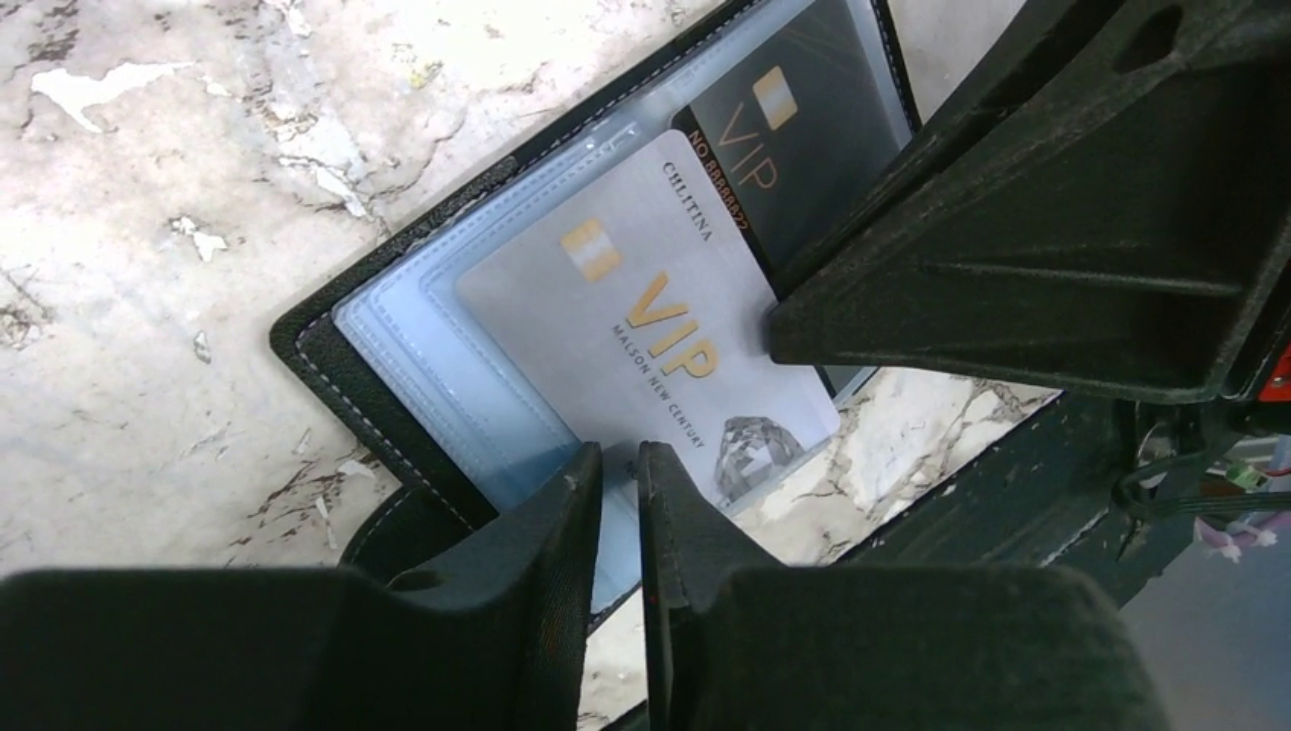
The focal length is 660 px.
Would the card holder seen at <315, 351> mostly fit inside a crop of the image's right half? No
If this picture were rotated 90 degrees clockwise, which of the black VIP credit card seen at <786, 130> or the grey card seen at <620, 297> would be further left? The grey card
